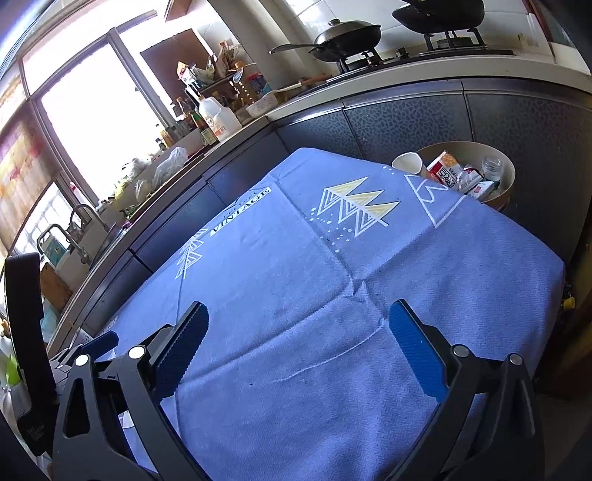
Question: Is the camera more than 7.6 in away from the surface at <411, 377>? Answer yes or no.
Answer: no

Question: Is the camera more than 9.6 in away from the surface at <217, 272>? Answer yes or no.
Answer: yes

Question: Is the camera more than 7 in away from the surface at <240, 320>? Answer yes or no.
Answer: yes

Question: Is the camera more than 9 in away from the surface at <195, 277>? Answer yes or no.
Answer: yes

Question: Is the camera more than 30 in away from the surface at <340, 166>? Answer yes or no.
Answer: no

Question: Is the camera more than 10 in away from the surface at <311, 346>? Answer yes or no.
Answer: no

